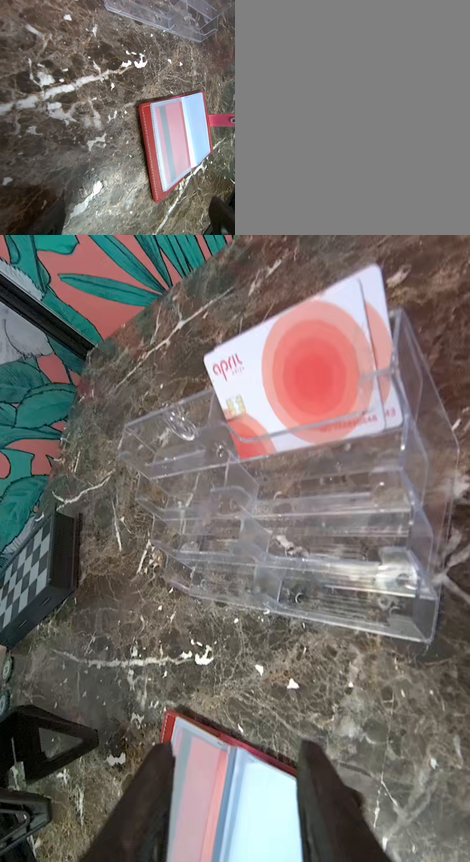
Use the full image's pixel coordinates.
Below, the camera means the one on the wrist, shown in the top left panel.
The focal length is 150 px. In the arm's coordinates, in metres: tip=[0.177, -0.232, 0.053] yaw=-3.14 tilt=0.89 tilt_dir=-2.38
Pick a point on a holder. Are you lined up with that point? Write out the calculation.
Holder: at (145, 140)
Where the gripper would land if it went straight down: (100, 188)
Gap right in the image ≈ 0.046 m
Gap up in the image ≈ 0.038 m
Image right, in the arm's axes = (cos(yaw), sin(yaw)) = (cos(-3.14), sin(-3.14)) = (-1.000, -0.002)
Image up, in the arm's axes = (-sin(yaw), cos(yaw)) = (0.002, -1.000)
Move = gap right × image right + gap up × image up = 0.046 × (-1.000, -0.002) + 0.038 × (0.002, -1.000) = (-0.046, -0.038) m
Target = tip + move = (0.177, -0.232) + (-0.046, -0.038) = (0.131, -0.270) m
Distance to move = √((-0.046)² + (-0.038)²) = 0.060 m
Lined up (within 0.02 m)? 0.060 ≥ 0.02, so no
